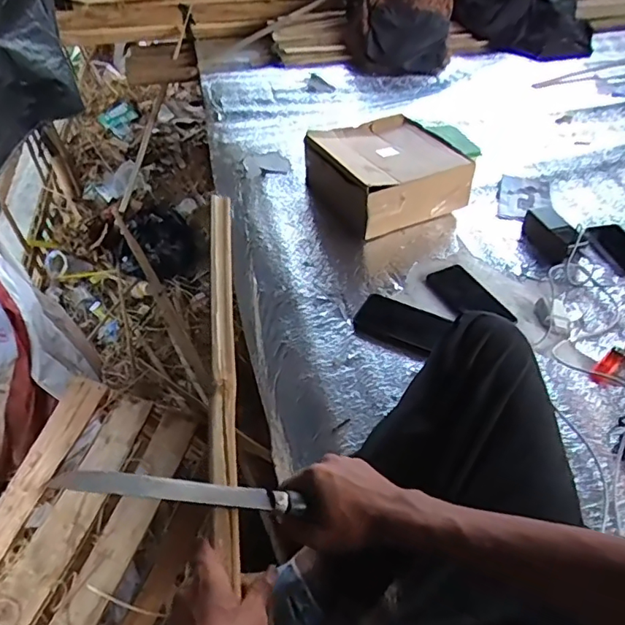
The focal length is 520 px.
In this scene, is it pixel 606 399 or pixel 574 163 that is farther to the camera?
pixel 574 163

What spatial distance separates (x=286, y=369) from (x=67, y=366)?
64.6 cm

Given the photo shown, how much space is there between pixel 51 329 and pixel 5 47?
0.69 metres

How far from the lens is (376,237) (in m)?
0.94

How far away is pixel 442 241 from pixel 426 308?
0.19 meters

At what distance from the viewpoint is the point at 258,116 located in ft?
4.56

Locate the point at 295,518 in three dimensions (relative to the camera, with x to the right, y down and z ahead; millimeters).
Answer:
(-15, 182, 460)

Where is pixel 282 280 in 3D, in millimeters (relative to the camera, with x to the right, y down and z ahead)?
(-51, -56, 902)

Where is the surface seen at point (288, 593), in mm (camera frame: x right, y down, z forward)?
(-25, 292, 541)

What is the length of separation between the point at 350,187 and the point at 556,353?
0.44 meters

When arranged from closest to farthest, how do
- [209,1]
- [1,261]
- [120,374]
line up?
[1,261] → [120,374] → [209,1]

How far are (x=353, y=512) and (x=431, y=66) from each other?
1427 millimetres

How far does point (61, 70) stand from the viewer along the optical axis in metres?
1.36

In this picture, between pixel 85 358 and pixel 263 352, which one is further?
pixel 85 358

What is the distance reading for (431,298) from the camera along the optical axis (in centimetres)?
84.9

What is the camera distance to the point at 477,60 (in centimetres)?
150.0

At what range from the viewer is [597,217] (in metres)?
1.04

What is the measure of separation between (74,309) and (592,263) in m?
1.43

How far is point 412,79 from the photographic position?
4.969 feet

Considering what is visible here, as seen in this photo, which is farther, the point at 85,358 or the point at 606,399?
the point at 85,358

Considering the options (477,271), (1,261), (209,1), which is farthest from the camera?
(209,1)

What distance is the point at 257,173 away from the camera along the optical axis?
3.747ft

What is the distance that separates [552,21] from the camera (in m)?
1.45
